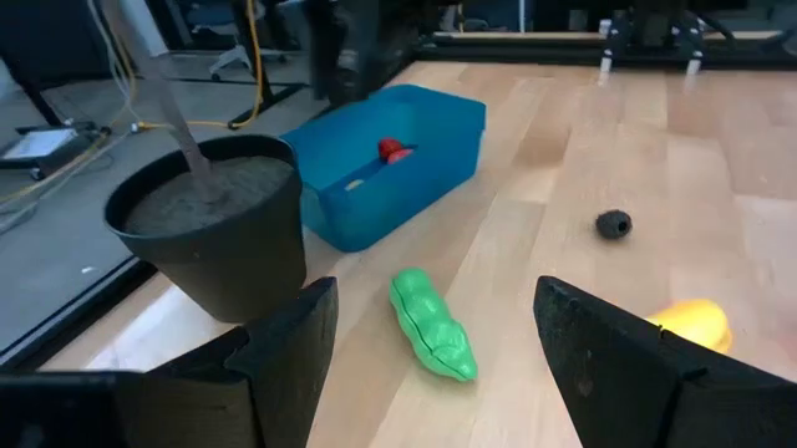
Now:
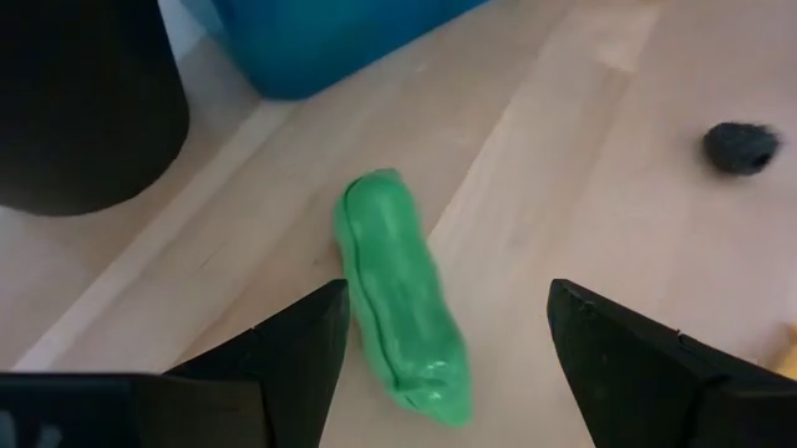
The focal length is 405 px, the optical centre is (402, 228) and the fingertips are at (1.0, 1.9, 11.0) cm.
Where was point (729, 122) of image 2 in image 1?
[602, 213]
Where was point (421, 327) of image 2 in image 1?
[440, 326]
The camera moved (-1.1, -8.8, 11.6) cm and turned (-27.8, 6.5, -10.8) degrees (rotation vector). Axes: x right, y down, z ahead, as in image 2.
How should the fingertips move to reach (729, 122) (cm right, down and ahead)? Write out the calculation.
Same point in image 1: (602, 213)
Lens distortion: small
With the camera's turn undone = (602, 213) rotated by (27.8, -6.5, 10.8) degrees = (586, 42)
Shift in x = 586 - 729 = -143 px
Pixels from centre = 586 - 402 = 184 px
Depth = (focal length * move right - pixels from centre * move ahead) / shift = (405 * (-1.1) - 184 * 11.6) / (-143) = (-445.5 - 2134.4) / (-143) = -2579.9 / (-143) = 18.0 cm
Right of the camera ≈ 14.7 cm
Down from the camera ≈ -4.8 cm
From the fingertips = (right, down, depth) - fingertips = (14.7, -4.8, 18.0) - (1.0, 1.9, 11.0) = (13.7, -6.7, 7.0) cm
If I closed now, would that point be between the fingertips? no
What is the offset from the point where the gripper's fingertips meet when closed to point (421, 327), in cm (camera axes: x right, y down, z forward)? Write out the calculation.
Same point in image 1: (440, 326)
Lens distortion: small
With the camera's turn undone = (440, 326) rotated by (27.8, -6.5, 10.8) degrees = (393, 128)
Shift in y = 128 - 327 = -199 px
Pixels from centre = 128 - 228 = -100 px
Depth = (focal length * move down - pixels from centre * move ahead) / shift = (405 * (-8.8) - (-100) * 11.6) / (-199) = (-3564 - (-1160)) / (-199) = -2404 / (-199) = 12.1 cm
Right of the camera = (x - centre x) * depth / focal length = (421 - 402) * 12.1 / 405 = 0.6 cm
Down from the camera = (y - centre y) * depth / focal length = (327 - 228) * 12.1 / 405 = 3.0 cm
From the fingertips = (right, down, depth) - fingertips = (0.6, 3.0, 12.1) - (1.0, 1.9, 11.0) = (-0.4, 1.1, 1.1) cm
If I closed now, would that point be between the fingertips? maybe
